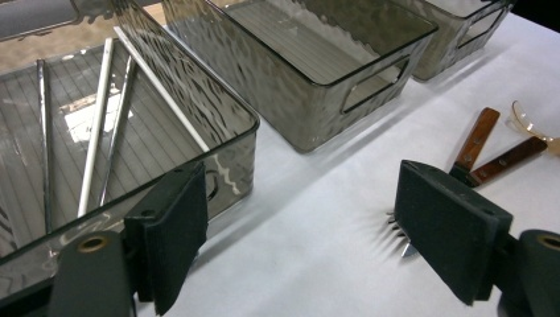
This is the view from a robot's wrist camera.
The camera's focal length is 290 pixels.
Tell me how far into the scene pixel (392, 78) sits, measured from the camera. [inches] Maybe 10.7in.
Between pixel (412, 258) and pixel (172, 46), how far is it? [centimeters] About 23.4cm.
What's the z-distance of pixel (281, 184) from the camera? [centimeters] Looks like 23.2cm.
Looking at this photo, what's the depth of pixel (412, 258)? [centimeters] That's 20.3cm.
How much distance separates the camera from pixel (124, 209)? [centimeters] It's roughly 12.5cm from the lens.
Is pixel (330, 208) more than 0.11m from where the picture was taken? Yes
